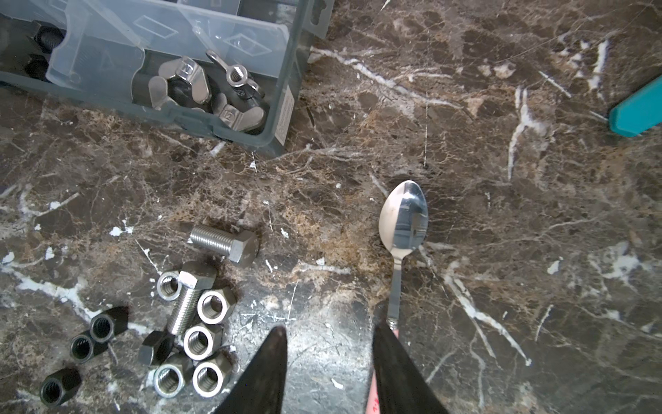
which way should the gripper go, right or left, to line up with the grey organizer box at pixel (122, 36)?
left
To place the grey organizer box at pixel (122, 36) at the spoon at pixel (403, 217), which direction across the image would it travel, left or right?
right
Hey, if I nudge the gripper 10 centimetres forward, are the fingertips going to end up past the grey organizer box at pixel (122, 36)? True or false?
false
Should the grey organizer box at pixel (122, 36) go down or up in the frame in order to reach the spoon at pixel (403, 217)?
down
moving the gripper 13 centimetres forward: do the fingertips end up past the spoon at pixel (403, 217)? True or false?
true
